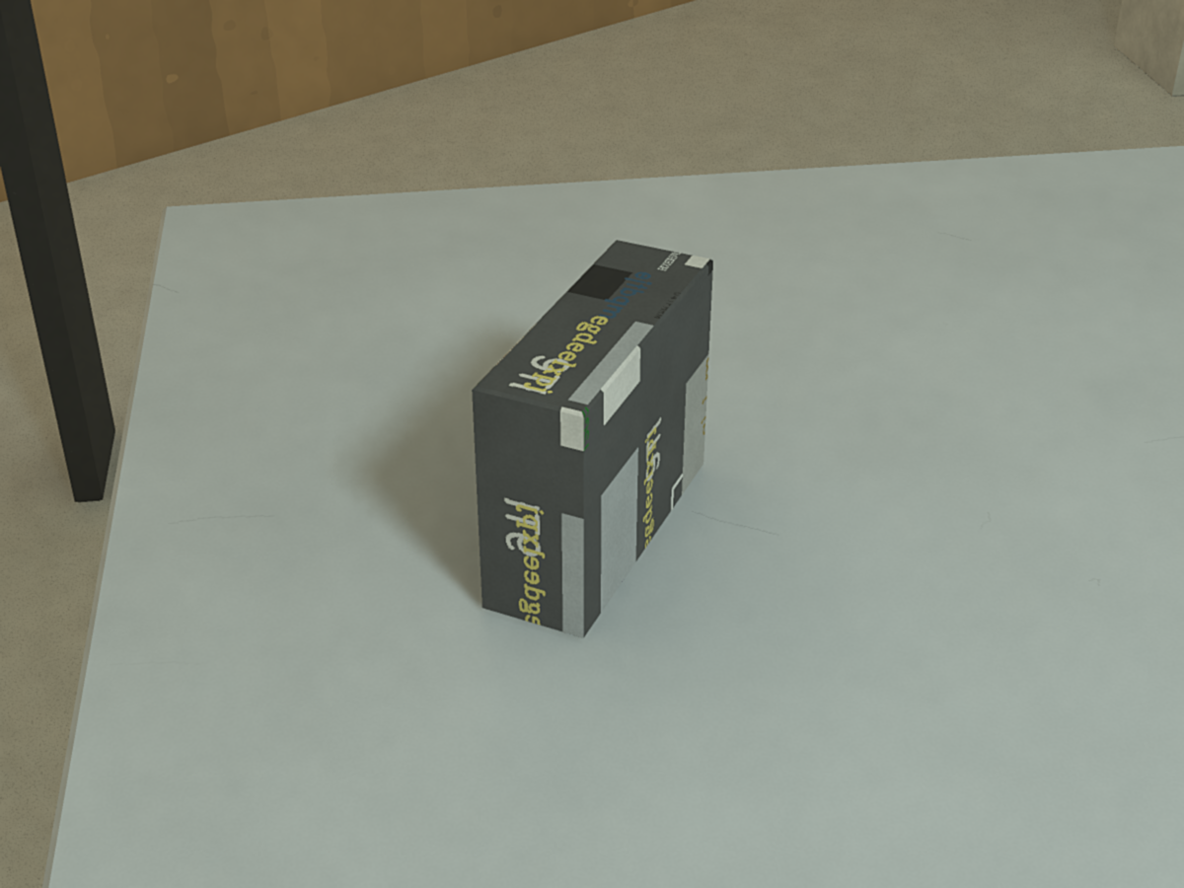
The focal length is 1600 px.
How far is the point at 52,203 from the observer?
1636 mm

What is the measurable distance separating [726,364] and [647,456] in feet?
0.35

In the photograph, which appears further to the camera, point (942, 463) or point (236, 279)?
point (236, 279)

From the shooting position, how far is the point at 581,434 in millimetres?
371

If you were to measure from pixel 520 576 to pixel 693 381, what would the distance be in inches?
3.07

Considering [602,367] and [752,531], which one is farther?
[752,531]

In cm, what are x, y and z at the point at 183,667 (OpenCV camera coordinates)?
(-10.1, 5.5, 39.7)

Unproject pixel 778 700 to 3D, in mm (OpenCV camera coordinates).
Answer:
(45, 62, 387)

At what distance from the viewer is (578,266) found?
573mm

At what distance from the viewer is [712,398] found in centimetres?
50.1

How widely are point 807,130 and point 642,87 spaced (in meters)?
0.33

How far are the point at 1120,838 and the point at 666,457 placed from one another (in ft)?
0.50

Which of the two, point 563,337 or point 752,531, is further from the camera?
point 752,531

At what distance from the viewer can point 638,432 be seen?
0.41 m

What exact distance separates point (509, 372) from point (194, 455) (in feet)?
0.45

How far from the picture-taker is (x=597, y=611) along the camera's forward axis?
0.41 m

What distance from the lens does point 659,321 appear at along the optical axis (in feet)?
1.32

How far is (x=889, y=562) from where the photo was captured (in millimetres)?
432

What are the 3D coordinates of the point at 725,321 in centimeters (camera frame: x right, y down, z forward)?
(4.5, -4.1, 54.1)

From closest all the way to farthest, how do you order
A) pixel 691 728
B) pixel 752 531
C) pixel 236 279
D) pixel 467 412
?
pixel 691 728 → pixel 752 531 → pixel 467 412 → pixel 236 279

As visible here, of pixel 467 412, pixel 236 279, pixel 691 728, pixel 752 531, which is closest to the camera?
pixel 691 728

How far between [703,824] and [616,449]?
9.4 cm

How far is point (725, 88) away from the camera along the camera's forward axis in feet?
9.21
